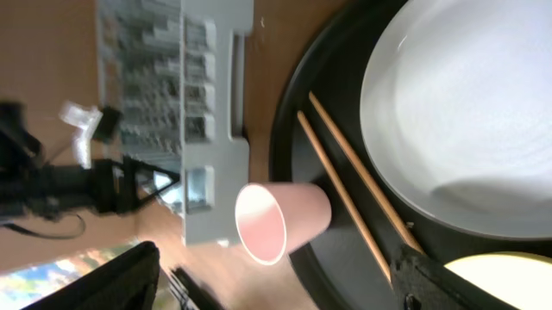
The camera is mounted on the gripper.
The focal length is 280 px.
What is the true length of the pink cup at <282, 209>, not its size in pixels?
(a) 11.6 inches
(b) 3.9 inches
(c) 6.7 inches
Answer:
(b)
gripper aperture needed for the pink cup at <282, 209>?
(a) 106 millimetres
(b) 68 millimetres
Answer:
(b)
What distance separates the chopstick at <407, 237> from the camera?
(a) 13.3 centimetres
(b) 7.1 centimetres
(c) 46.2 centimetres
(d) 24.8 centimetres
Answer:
(d)
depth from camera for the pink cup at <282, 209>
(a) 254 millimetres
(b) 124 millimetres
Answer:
(a)
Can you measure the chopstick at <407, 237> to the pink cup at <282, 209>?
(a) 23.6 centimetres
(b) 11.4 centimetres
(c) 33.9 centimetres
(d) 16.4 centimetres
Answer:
(b)
